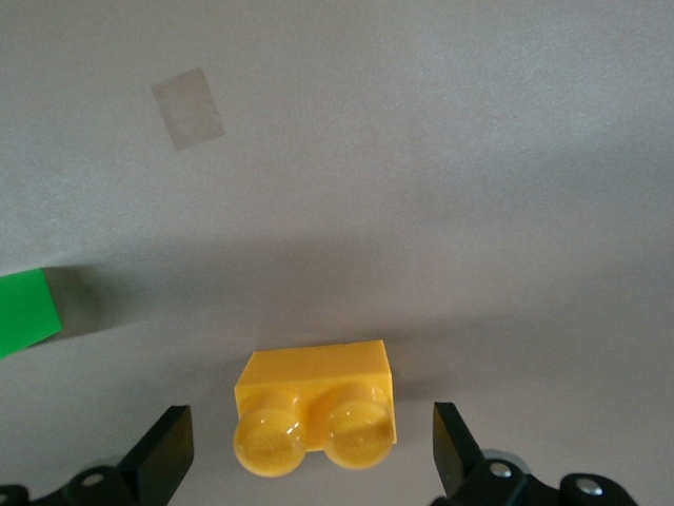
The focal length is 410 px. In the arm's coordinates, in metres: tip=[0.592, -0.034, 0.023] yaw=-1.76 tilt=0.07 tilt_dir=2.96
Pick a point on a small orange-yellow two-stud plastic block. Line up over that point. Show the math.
Small orange-yellow two-stud plastic block: pixel (314, 397)
Going straight down, the gripper lands at: (314, 411)
Offset right in the picture ≈ 0.000 m
Offset up in the picture ≈ 0.007 m
Picture right, in the arm's axes = (cos(yaw), sin(yaw)) = (cos(-1.76), sin(-1.76)) = (-0.188, -0.982)
Picture up, in the arm's axes = (-sin(yaw), cos(yaw)) = (0.982, -0.188)
Move = offset right × picture right + offset up × picture up = 0.000 × (-0.188, -0.982) + 0.007 × (0.982, -0.188) = (0.007, -0.001) m
Goal = tip + move = (0.592, -0.034) + (0.007, -0.001) = (0.599, -0.035) m
Length of the move = √(0.007² + (-0.001)²) = 0.007 m
Lined up before moving (within 0.02 m)? 0.007 < 0.02, so yes
